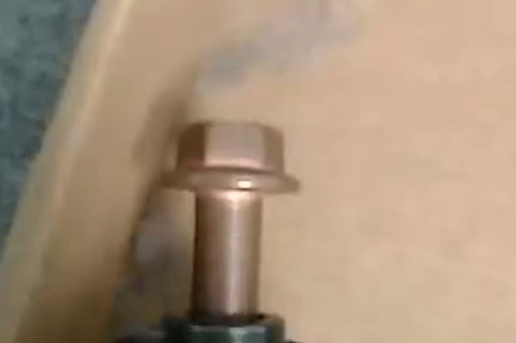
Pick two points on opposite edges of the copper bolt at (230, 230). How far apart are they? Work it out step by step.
Actual size ≈ 2.9 cm
Endpoints: (230, 122), (230, 316)
Apparent size = 316 - 122 = 194 px
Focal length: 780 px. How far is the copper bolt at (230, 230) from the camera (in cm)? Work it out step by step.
Distance from the camera = focal length × actual size / apparent size = 780 × 2.9 / 194 = 11.7 cm
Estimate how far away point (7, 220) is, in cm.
16.1
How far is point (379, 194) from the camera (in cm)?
16.9
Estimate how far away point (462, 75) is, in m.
0.18
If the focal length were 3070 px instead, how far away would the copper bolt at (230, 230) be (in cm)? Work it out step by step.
Distance from the camera = focal length × actual size / apparent size = 3070 × 2.9 / 194 = 45.9 cm
